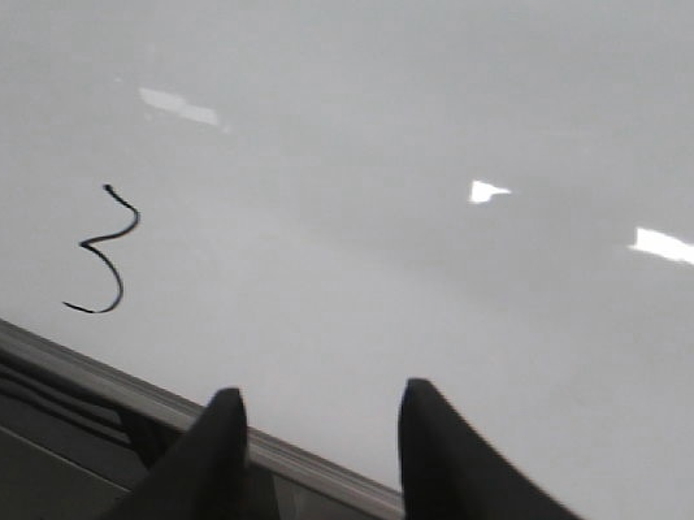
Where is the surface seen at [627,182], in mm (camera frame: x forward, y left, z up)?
(274, -118, 33)

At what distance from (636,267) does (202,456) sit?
24.5cm

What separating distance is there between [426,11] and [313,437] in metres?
0.230

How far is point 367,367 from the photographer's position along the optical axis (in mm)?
338

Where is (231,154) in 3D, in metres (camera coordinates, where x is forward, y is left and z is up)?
(0.333, 0.061, 0.056)

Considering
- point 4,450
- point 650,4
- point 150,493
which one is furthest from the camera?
point 4,450

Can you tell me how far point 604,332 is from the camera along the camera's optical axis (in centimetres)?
29.5

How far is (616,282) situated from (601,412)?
6.5cm

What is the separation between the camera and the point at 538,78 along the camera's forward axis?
10.90 inches

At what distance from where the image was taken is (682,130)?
0.867 feet

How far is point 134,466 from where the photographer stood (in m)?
0.650

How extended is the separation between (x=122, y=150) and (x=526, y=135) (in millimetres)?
221

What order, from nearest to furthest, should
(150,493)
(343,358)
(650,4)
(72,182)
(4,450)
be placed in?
(150,493) < (650,4) < (343,358) < (72,182) < (4,450)

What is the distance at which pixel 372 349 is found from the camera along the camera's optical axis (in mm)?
335

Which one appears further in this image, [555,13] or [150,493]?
[555,13]

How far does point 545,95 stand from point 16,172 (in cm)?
31.0

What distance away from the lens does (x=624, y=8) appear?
263 mm

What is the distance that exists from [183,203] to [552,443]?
23.0cm

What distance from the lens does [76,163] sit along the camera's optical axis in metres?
0.373

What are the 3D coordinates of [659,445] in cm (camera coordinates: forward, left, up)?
(30.2, -14.4, -8.6)

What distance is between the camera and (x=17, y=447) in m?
1.219

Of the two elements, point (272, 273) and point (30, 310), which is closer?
point (272, 273)

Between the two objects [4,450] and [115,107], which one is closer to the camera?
[115,107]
